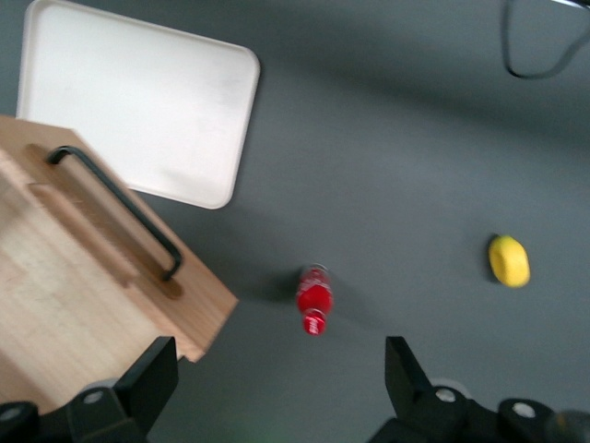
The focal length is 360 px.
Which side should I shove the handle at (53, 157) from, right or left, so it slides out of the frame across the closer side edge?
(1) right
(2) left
(1) right
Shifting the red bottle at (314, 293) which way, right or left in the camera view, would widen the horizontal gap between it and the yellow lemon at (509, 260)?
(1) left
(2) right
(1) left
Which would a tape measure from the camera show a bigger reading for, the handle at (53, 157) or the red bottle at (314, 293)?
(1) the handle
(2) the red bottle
(2) the red bottle
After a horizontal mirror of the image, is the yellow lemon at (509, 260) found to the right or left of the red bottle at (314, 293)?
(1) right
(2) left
(2) left
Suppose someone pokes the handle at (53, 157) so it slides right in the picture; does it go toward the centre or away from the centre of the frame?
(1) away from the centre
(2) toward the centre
(2) toward the centre
